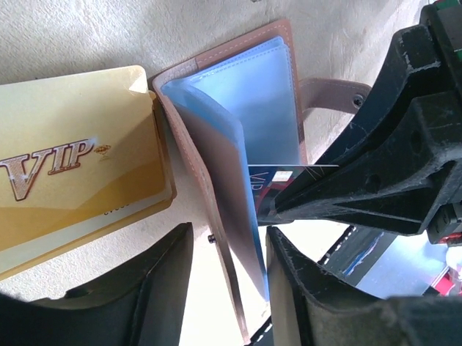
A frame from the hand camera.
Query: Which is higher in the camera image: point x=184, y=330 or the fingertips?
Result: The fingertips
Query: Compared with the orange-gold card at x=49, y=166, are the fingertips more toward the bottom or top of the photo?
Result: Bottom
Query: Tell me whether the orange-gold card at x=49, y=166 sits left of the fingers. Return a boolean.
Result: True
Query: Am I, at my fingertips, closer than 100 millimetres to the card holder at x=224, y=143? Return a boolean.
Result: True
